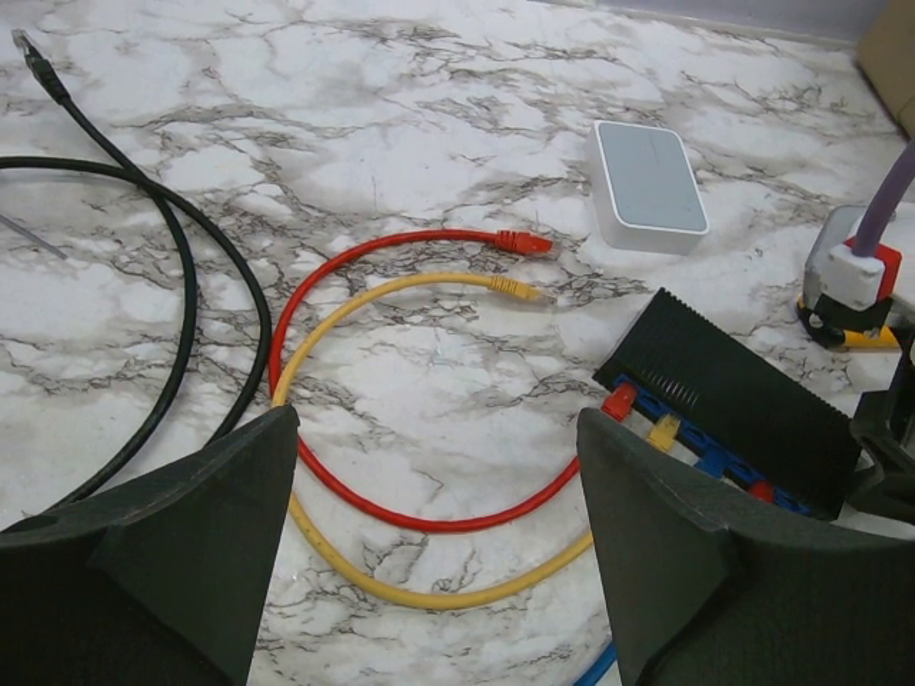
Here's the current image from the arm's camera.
Prompt: For a person facing the camera, which one is on their right, the red plug located at (512,242) or the thin black plug located at (39,67)?
Response: the thin black plug

Prompt: Someone meant to say 'the left one' of the thin black plug located at (39,67) and the red plug located at (512,242), as the camera sees them, but said 'the right one' by mistake. Which did they intend, the red plug located at (512,242) or the thin black plug located at (39,67)?
Response: the thin black plug

